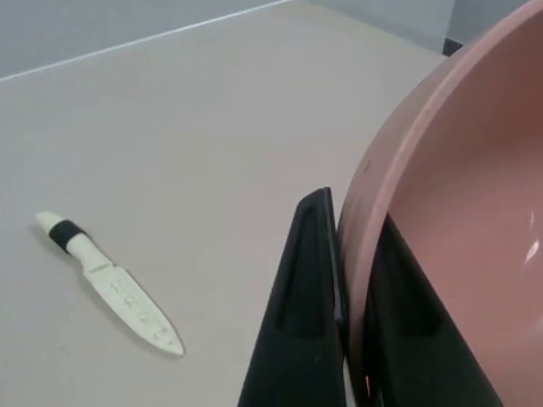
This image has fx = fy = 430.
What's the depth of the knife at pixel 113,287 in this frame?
around 34.5 cm
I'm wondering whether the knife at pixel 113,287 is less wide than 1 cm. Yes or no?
no
